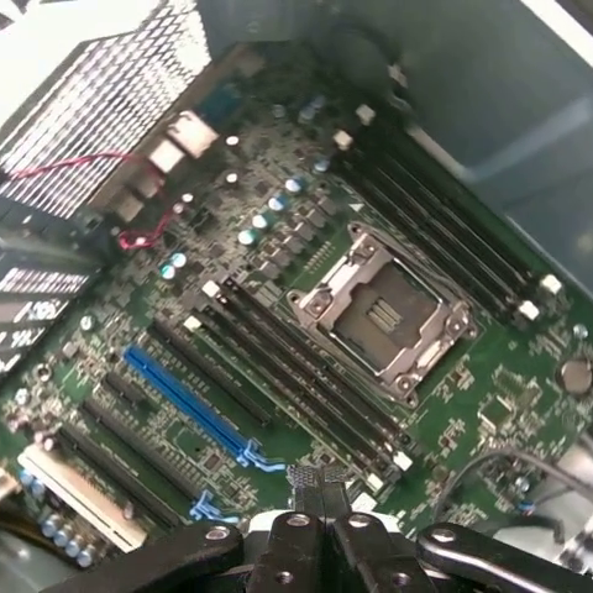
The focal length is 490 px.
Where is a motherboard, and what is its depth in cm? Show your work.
Location: (329, 308)
Edges: (92, 561), (460, 185)
Size in the image = sqrt((460 - 92)^2 + (561 - 185)^2) = 526 px
True size ≈ 31.8 cm
Depth = focal length * true size / size in the image = 490 * 31.8 / 526 = 29.6 cm
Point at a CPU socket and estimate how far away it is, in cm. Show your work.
Location: (395, 324)
Edges: (330, 272), (439, 358)
Size in the image = sqrt((439 - 330)^2 + (358 - 272)^2) = 139 px
True size ≈ 8.4 cm
Depth = focal length * true size / size in the image = 490 * 8.4 / 139 = 29.6 cm
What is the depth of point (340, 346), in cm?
29.4
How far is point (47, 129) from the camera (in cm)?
18.4
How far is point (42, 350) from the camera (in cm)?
29.1
